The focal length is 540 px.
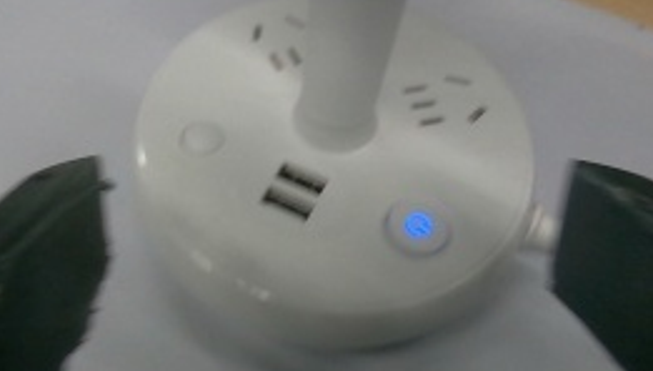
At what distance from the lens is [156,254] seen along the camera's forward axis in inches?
6.32

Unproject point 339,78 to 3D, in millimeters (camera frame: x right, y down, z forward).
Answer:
(3, -26, 131)

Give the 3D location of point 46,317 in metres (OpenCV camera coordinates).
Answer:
(-0.037, 0.017, 0.070)

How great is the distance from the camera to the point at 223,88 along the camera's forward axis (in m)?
0.159

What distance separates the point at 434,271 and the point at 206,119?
0.243 feet

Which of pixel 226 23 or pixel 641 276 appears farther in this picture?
pixel 226 23

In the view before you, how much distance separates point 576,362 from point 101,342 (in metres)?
0.131

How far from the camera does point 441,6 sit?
237 millimetres

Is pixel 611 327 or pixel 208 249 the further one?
pixel 208 249

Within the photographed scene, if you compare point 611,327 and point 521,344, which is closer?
point 611,327

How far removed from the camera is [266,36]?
0.566 feet

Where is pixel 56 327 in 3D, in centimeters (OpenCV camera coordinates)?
(-3.8, 2.0, 7.3)

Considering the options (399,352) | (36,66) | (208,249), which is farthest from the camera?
(36,66)

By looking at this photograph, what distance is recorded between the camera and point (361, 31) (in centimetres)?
11.9

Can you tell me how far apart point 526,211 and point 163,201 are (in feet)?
0.312

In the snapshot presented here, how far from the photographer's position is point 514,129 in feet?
0.533

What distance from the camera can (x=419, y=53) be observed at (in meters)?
0.176

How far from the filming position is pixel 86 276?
0.267 ft

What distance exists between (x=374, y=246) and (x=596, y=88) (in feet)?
0.437

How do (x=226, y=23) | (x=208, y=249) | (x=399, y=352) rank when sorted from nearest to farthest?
(x=208, y=249) → (x=399, y=352) → (x=226, y=23)

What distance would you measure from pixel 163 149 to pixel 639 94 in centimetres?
18.1

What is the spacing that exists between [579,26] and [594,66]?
0.024m

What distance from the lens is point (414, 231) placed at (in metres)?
0.140
